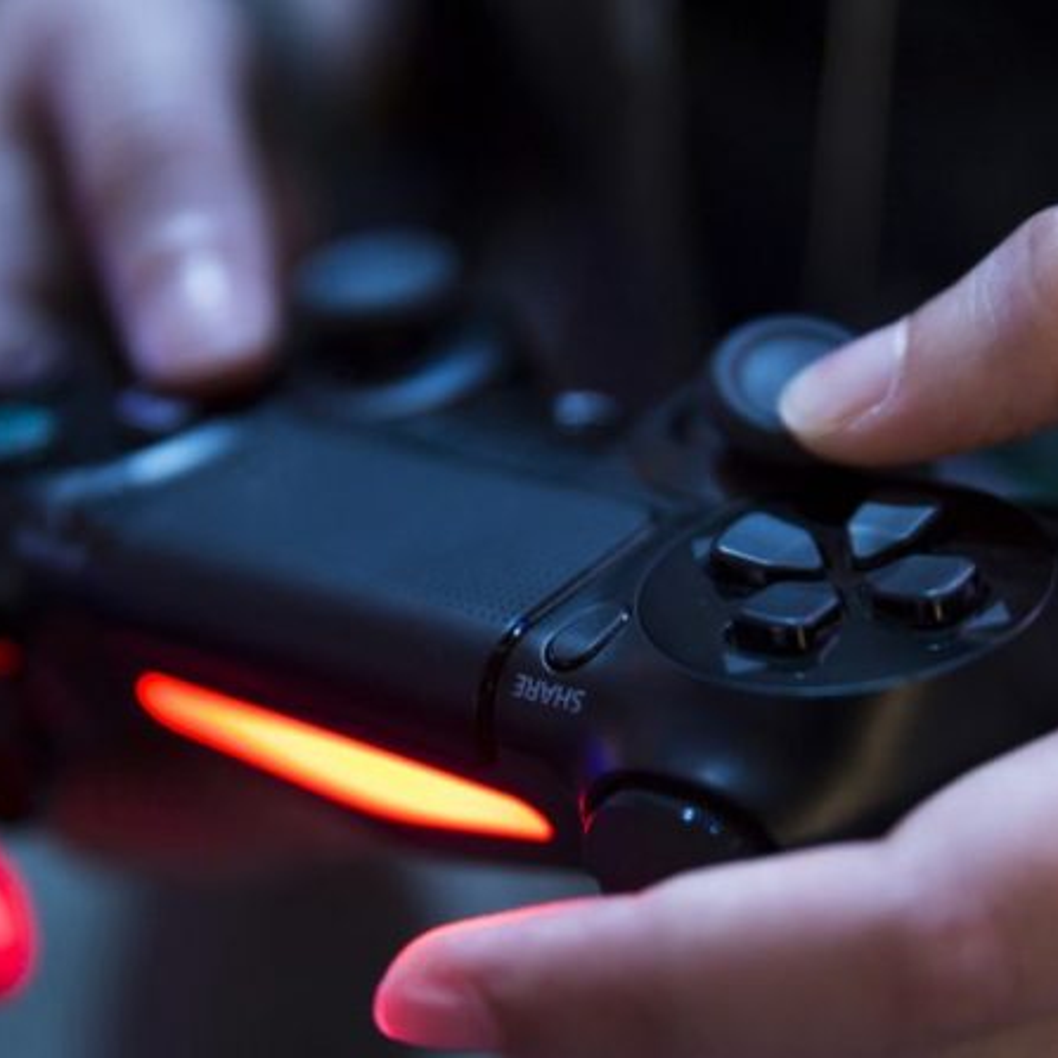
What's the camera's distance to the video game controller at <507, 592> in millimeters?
278 millimeters

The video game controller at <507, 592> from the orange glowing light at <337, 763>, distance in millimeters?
29 millimeters

